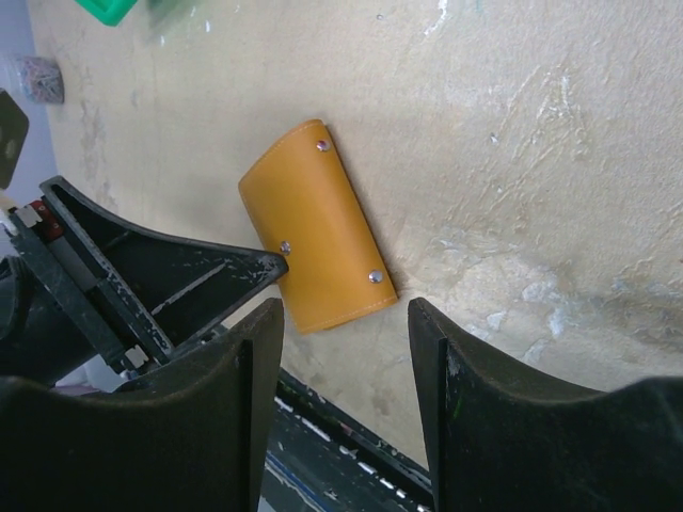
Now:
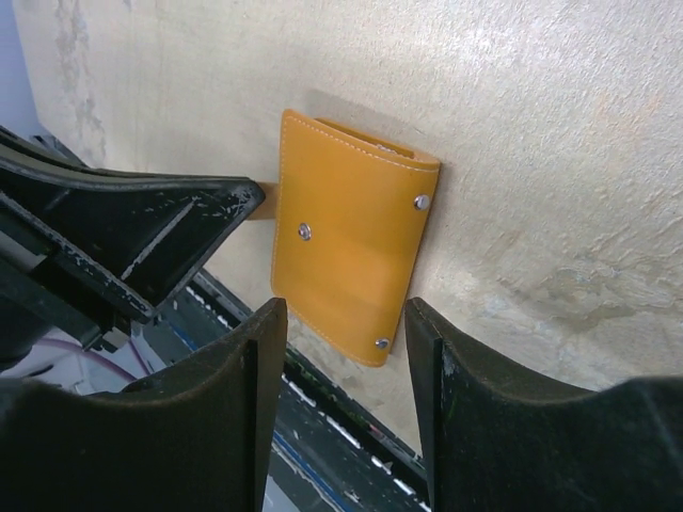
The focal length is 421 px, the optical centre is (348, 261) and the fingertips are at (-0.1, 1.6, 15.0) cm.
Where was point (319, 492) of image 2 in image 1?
[303, 497]
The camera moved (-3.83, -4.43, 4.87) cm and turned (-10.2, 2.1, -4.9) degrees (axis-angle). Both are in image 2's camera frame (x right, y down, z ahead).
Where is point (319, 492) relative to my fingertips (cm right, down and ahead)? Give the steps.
Match in image 1: (303, 497)
Lens distortion: small
Without the rotation = (303, 497) rotated by (10.2, -2.1, 4.9) degrees = (276, 403)
Parallax in y = 403 - 492 = -89 px
Pixels from centre = 403 - 261 = 142 px
Depth = (focal length * move down - pixels from centre * move ahead) / parallax = (421 * (-4.43) - 142 * 4.87) / (-89) = (-1865.03 - 691.54) / (-89) = -2556.57 / (-89) = 28.7 cm
Right of the camera ≈ -2.0 cm
Down from the camera ≈ 15.9 cm
Offset = (right, down, depth) - fingertips = (-2.0, 15.9, 28.7) - (-0.1, 1.6, 15.0) = (-1.9, 14.3, 13.7) cm
Is that point where the fingertips would close? no
